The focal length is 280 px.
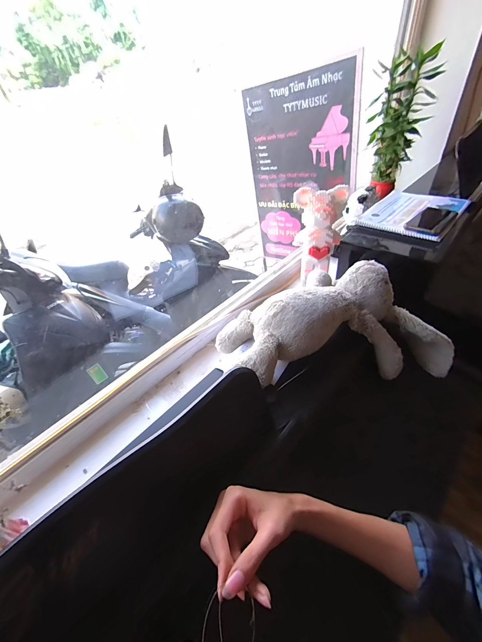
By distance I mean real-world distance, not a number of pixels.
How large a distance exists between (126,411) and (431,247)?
0.831 metres

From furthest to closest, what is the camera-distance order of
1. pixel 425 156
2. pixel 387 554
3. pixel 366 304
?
pixel 425 156, pixel 366 304, pixel 387 554

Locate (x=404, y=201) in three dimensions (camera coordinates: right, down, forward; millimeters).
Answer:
(499, -364, 856)

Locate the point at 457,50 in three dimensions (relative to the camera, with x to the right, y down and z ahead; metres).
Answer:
(0.800, -1.003, 1.039)

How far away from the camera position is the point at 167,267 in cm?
156.6

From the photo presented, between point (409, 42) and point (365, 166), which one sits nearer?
point (409, 42)

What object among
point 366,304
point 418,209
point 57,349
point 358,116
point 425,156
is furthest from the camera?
point 358,116

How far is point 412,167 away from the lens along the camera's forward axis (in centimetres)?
127.3

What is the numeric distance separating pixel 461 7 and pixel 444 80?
198 millimetres

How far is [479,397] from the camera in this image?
1.215 meters

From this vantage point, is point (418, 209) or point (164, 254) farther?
point (164, 254)

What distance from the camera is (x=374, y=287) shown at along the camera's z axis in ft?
1.737

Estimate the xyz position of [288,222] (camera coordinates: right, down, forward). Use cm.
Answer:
(35.0, -72.8, 208.2)

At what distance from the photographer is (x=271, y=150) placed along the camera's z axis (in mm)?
1873

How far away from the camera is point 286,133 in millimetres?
1750

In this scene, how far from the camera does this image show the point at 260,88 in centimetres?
169.8

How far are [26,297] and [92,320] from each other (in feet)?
0.812

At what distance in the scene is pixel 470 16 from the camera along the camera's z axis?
0.977 metres

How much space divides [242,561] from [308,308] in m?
0.343

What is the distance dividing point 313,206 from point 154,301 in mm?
1140

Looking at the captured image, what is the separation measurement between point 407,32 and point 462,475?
1.745 meters

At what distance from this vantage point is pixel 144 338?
1573mm
